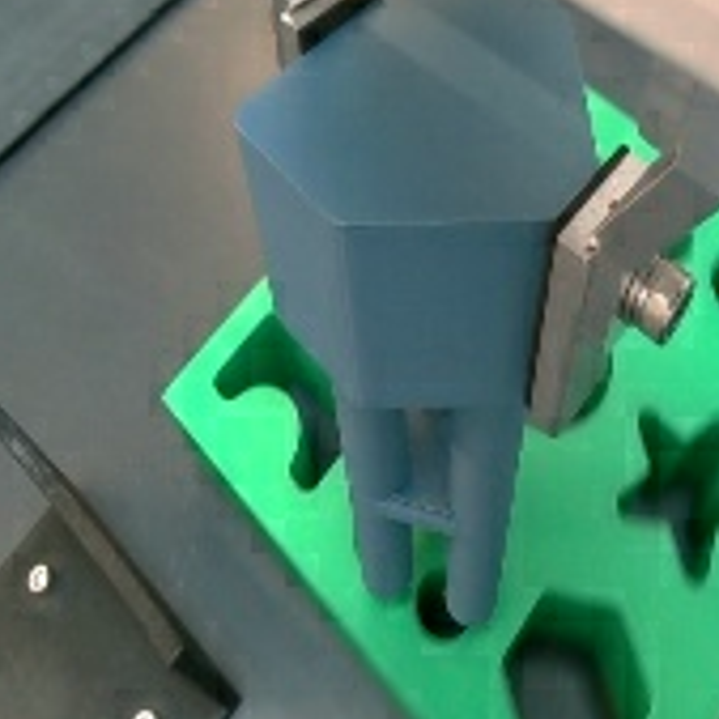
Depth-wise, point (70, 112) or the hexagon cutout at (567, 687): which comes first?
the hexagon cutout at (567, 687)
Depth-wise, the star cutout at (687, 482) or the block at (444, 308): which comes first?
the block
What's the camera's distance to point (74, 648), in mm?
294 millimetres
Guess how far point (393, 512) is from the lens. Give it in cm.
19.7 centimetres
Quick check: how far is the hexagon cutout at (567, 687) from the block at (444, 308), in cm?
19.2 centimetres
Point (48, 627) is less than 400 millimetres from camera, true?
yes
